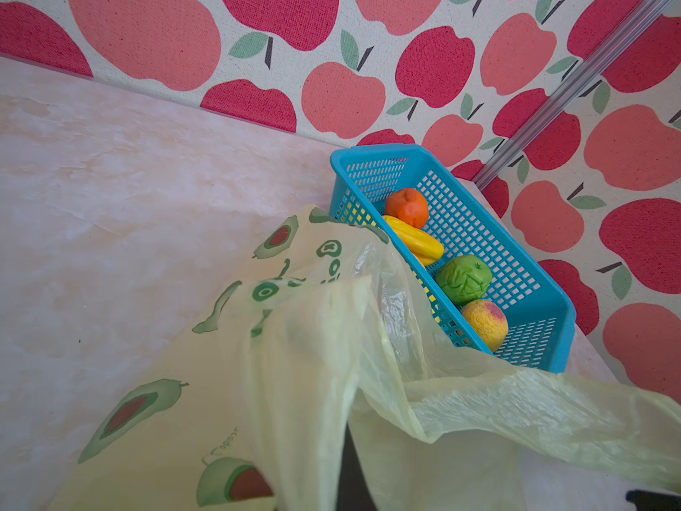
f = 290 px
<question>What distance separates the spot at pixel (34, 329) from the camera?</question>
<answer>21.3 cm</answer>
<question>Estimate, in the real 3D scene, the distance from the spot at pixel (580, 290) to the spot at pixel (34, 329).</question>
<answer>94.6 cm</answer>
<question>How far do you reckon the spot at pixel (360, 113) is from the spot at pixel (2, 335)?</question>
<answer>61.3 cm</answer>
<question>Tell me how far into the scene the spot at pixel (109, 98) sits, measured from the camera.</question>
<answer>38.3 cm</answer>
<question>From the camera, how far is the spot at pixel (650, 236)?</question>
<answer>61.1 cm</answer>
